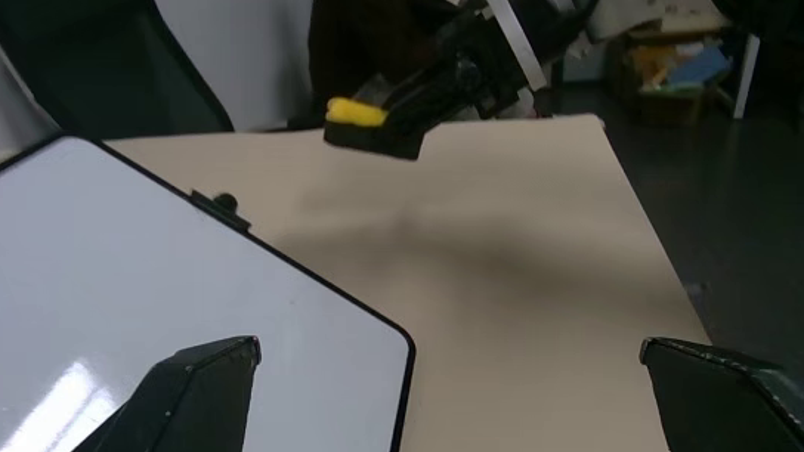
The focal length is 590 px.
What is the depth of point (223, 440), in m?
0.08
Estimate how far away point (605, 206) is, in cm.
43.5
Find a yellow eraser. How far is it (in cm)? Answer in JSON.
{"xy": [343, 111], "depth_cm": 38.5}
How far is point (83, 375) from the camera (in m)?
0.20
